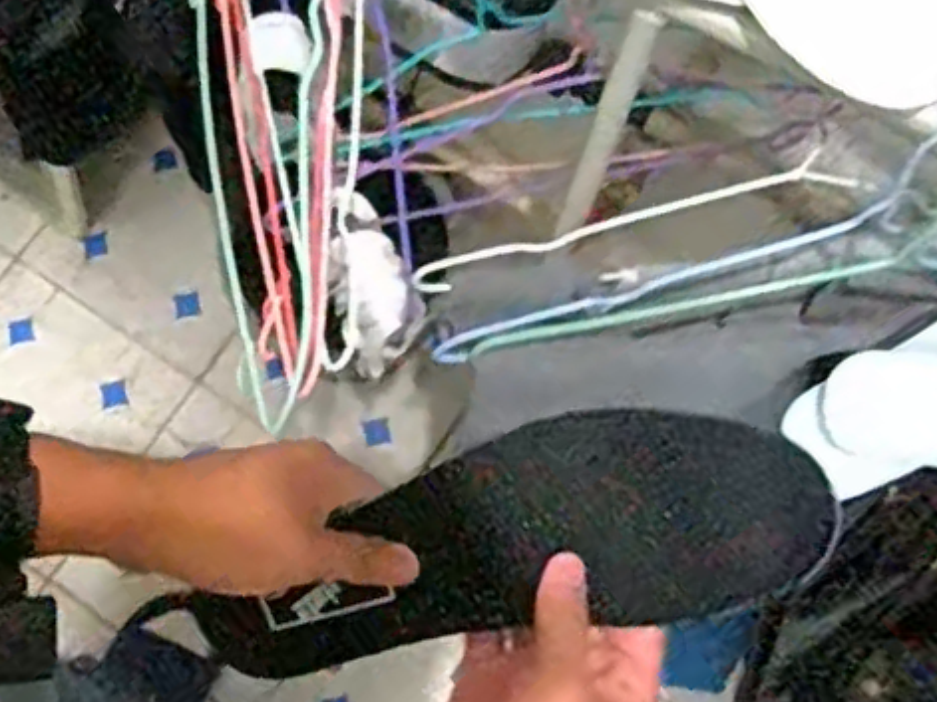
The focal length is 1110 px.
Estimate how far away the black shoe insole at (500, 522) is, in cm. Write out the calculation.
Edges: (187, 603), (837, 509)
Actual size ≈ 27.1 cm
Apparent size = sqrt((837 - 187)^2 + (603 - 509)^2) = 657 px
Distance = focal length * actual size / apparent size = 1110 * 27.1 / 657 = 45.8 cm
